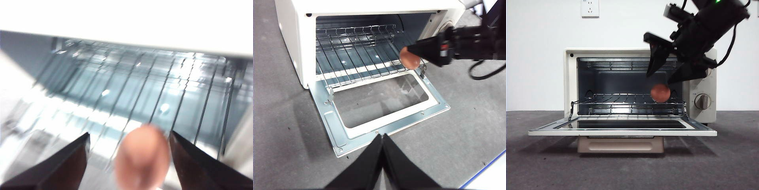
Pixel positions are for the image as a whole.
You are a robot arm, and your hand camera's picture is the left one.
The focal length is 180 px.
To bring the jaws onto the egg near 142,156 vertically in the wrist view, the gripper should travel 0.6 inches down.
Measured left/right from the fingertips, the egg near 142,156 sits 0.3 inches to the right.
